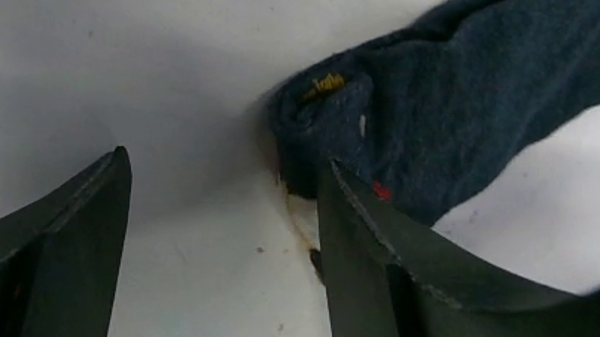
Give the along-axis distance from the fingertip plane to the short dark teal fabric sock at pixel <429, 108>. Around 3.9cm
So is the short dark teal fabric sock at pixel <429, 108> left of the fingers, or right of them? Right
